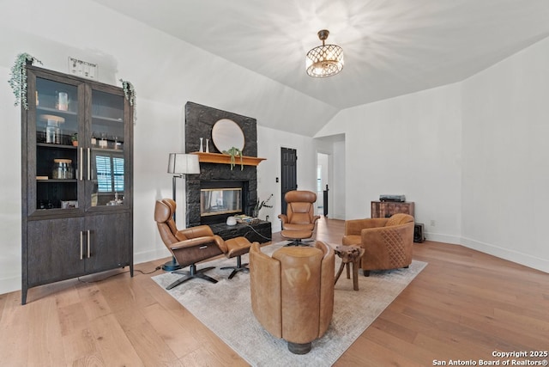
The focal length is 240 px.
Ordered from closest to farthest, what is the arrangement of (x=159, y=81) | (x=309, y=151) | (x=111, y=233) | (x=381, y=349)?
1. (x=381, y=349)
2. (x=111, y=233)
3. (x=159, y=81)
4. (x=309, y=151)

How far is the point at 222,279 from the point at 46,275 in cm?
181

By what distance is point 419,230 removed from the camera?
4.70 m

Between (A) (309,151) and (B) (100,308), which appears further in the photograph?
(A) (309,151)

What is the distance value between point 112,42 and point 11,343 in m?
3.08

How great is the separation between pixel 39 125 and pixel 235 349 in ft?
9.54

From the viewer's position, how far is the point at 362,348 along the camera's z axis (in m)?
1.74

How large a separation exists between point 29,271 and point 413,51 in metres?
5.37

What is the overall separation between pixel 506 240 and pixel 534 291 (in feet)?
4.50

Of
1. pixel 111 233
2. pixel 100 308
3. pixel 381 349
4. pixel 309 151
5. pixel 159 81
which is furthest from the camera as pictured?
pixel 309 151

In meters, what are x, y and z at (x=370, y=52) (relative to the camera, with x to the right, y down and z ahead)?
(1.39, -1.90, 3.46)

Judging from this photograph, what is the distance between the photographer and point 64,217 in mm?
2600

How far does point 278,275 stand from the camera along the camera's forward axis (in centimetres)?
163

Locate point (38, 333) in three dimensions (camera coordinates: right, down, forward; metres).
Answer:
(-1.90, 1.21, 1.92)

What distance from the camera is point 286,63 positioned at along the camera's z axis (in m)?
3.75

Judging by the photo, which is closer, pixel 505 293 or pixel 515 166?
pixel 505 293

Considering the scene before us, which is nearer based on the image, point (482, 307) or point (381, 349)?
point (381, 349)

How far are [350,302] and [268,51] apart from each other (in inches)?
131

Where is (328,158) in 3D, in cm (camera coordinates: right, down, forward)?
(183, -84, 800)

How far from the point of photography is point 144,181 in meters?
3.68

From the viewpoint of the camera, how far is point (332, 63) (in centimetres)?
284

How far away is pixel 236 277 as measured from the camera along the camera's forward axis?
119 inches

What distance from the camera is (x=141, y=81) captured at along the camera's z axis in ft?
11.3
